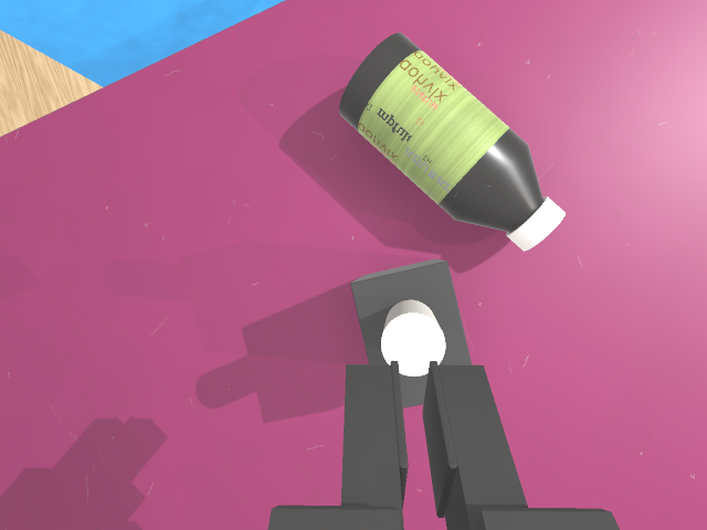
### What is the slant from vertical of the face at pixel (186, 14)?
0 degrees

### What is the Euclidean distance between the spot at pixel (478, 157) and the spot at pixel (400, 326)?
11 cm

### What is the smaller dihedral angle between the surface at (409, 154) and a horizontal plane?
50 degrees

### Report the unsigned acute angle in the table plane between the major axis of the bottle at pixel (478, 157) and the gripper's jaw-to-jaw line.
43 degrees

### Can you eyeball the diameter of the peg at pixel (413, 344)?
2 cm

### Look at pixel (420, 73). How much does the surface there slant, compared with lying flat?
24 degrees

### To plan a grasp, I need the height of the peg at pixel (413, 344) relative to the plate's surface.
4 cm

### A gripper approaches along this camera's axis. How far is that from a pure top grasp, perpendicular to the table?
7 degrees

